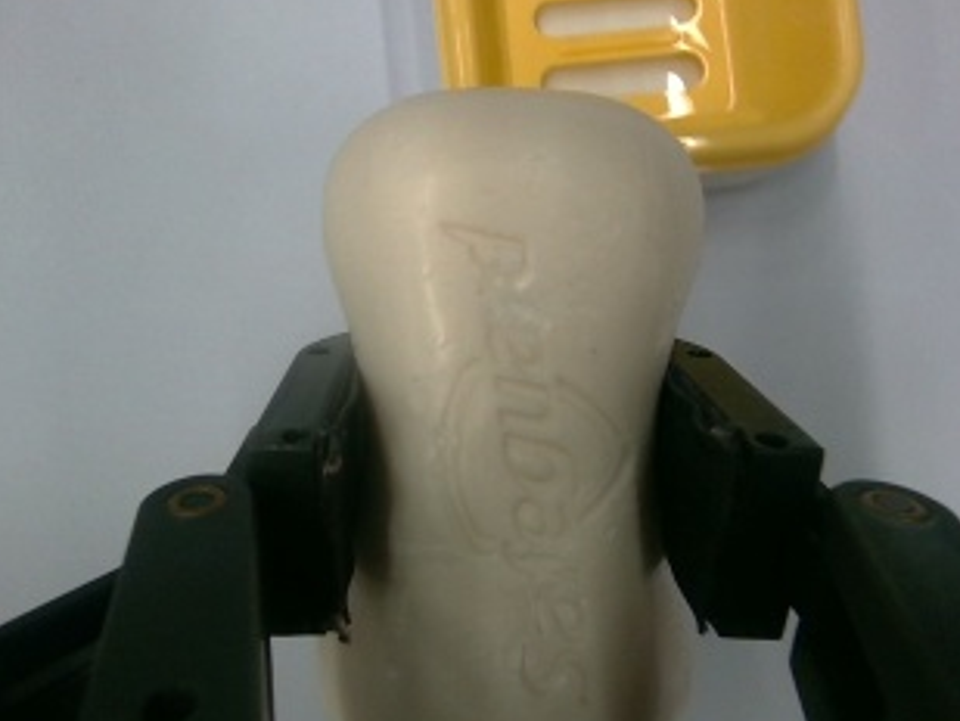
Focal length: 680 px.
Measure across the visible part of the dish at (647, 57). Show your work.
True size: about 9.2 cm
Opposite edges: (445, 79), (859, 79)
Apparent size = 859 - 445 = 414 px
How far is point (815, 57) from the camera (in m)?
0.155
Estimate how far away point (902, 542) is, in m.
0.061
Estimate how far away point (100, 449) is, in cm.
18.8
